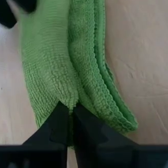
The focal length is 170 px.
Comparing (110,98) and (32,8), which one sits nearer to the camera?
(110,98)

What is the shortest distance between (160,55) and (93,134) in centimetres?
6.5

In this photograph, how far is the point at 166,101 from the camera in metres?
0.099

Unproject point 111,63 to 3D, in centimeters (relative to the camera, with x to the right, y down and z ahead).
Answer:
(1.7, -1.3, 11.3)

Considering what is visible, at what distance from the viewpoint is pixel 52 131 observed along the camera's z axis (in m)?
0.064

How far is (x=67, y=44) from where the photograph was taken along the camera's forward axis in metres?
0.115

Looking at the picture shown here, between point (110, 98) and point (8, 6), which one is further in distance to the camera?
point (8, 6)

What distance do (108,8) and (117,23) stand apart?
0.014 meters

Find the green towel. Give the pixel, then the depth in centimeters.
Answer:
[66,102], 9.8 centimeters

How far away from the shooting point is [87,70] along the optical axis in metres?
0.110

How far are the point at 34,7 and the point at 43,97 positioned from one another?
71 millimetres

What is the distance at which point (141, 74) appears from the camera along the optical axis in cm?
10.5

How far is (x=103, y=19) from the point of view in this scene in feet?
0.380

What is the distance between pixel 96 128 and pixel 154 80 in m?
0.051

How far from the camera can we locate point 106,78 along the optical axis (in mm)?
109

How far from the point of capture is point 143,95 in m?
0.103

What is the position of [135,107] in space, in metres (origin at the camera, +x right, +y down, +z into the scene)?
(0.030, 0.014, 0.104)
